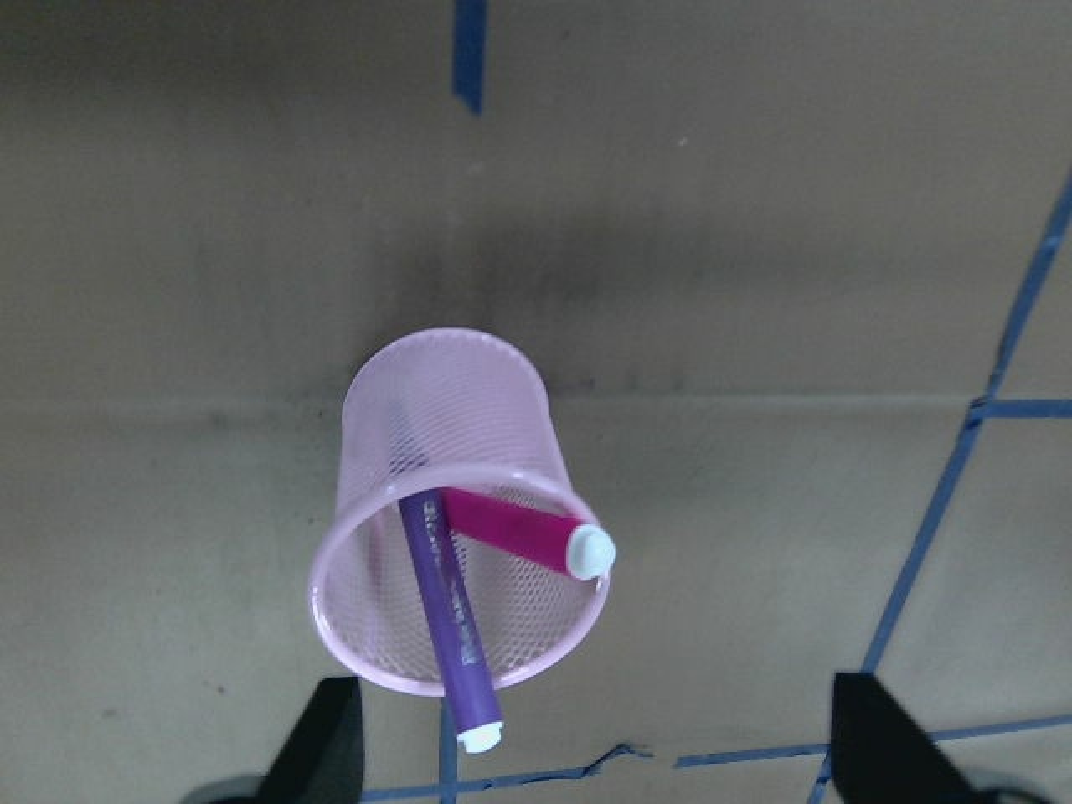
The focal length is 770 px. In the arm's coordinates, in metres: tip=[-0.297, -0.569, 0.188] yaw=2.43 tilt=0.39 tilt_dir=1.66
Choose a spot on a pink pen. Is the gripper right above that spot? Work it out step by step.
Pink pen: pixel (575, 548)
Spot straight below the gripper: (499, 493)
Error right in the picture: about 0.014 m
Error up in the picture: about -0.004 m
Picture right, in the arm's axes = (cos(yaw), sin(yaw)) = (cos(2.43), sin(2.43)) = (-0.757, 0.653)
Picture up, in the arm's axes = (-sin(yaw), cos(yaw)) = (-0.653, -0.757)
Move = error right * picture right + error up * picture up = 0.014 * (-0.757, 0.653) + (-0.004) * (-0.653, -0.757) = (-0.008, 0.012) m
Target = tip + move = (-0.297, -0.569) + (-0.008, 0.012) = (-0.305, -0.557) m
Length of the move = sqrt((-0.008)^2 + 0.012^2) = 0.014 m
Lined up (within 0.02 m)? 0.014 < 0.02, so yes
